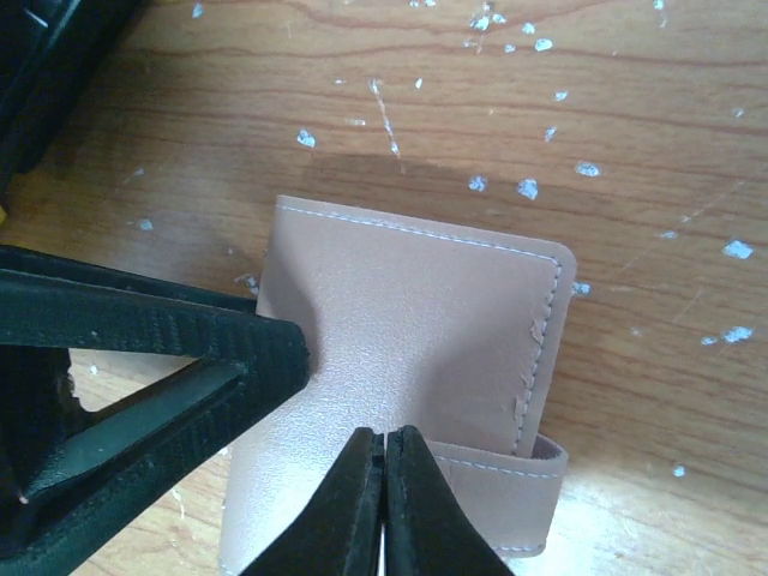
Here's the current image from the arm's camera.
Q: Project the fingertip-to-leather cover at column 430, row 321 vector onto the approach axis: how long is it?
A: Approximately 19 mm.
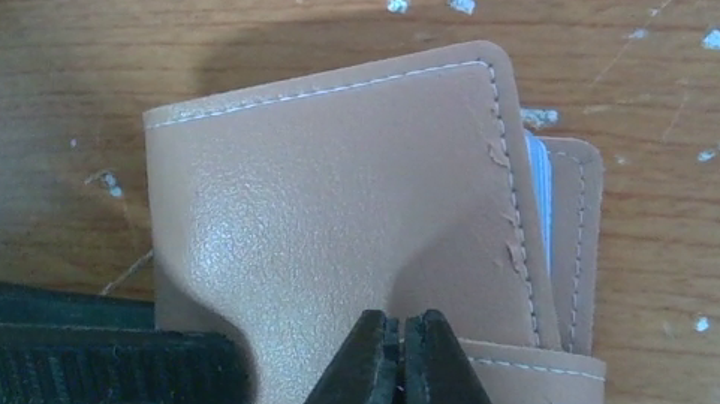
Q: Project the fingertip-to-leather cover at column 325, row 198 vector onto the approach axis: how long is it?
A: Approximately 13 mm.
